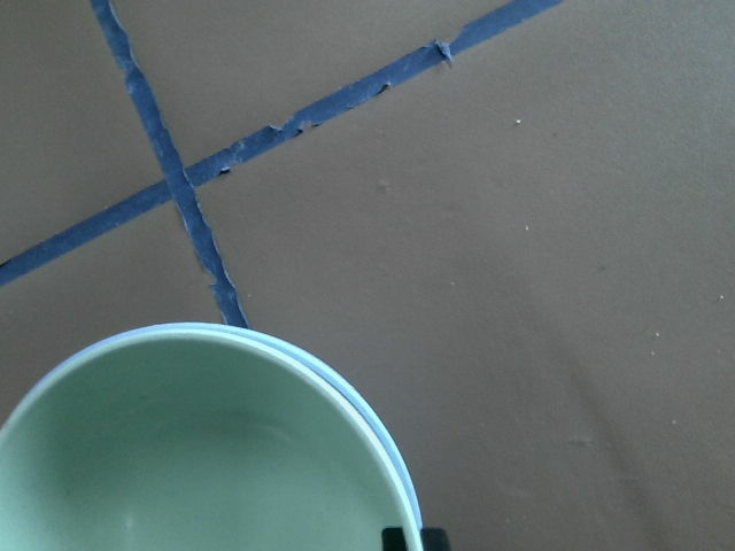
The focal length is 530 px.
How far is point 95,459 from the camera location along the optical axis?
18.4 centimetres

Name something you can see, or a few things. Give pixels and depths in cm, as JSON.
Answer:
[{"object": "green bowl", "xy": [207, 459], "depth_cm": 19.6}]

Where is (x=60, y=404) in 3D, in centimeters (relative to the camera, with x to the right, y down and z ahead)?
(-10.1, 4.3, 17.3)

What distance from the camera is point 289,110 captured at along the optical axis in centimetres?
22.7

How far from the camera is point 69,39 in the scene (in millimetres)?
245

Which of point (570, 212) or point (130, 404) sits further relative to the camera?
point (570, 212)

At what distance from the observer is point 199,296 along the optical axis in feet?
0.742

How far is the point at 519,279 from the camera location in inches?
8.23

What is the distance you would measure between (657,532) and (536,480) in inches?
1.82

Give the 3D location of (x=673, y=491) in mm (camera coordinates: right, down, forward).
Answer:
(113, 81, 195)

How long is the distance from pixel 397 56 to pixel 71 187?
0.510 feet

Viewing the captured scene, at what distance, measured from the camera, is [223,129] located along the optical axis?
23.1 centimetres

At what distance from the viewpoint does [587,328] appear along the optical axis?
20.4 cm

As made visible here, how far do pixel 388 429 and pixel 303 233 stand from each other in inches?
3.43

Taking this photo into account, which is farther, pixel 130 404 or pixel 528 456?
pixel 528 456

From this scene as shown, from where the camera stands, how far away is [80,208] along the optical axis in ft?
0.777

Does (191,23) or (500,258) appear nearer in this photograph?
(500,258)

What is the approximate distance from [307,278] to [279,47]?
10.1 centimetres
